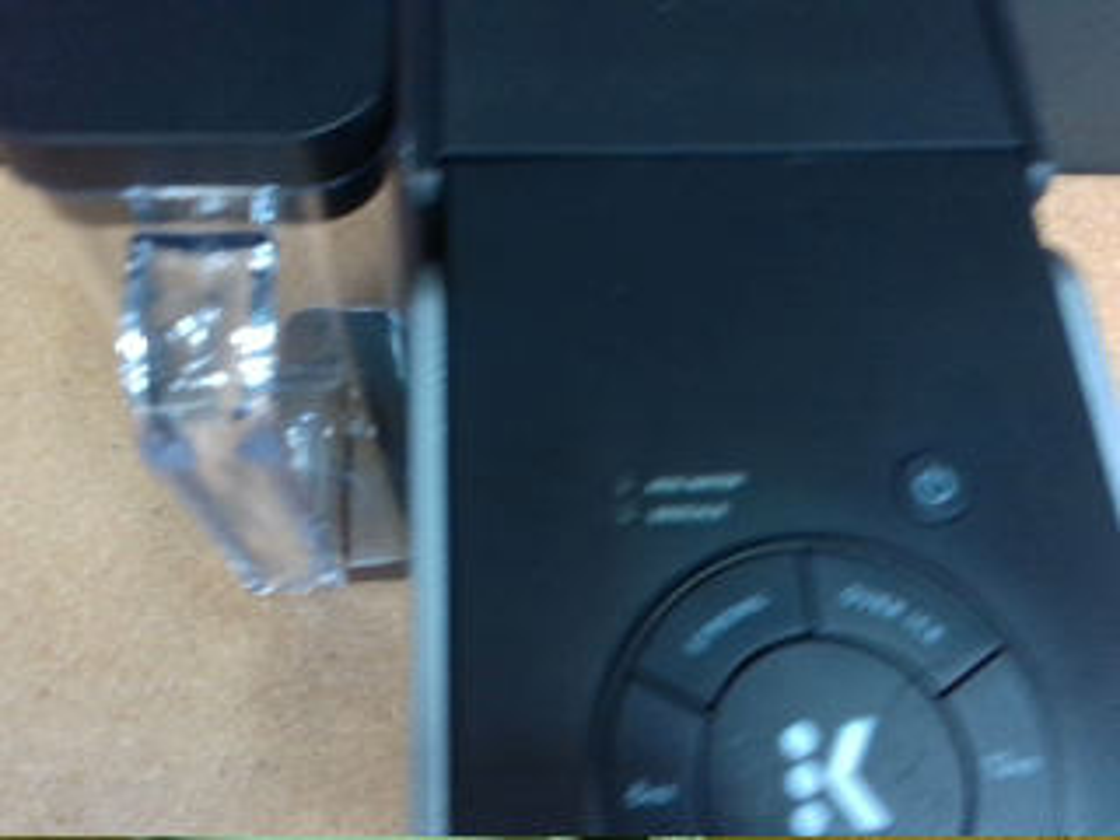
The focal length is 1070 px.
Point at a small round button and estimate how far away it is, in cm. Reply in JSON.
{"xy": [831, 743], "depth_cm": 15.5}
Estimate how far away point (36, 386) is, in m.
0.488
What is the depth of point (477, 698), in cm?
15.4
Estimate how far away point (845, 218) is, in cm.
19.3
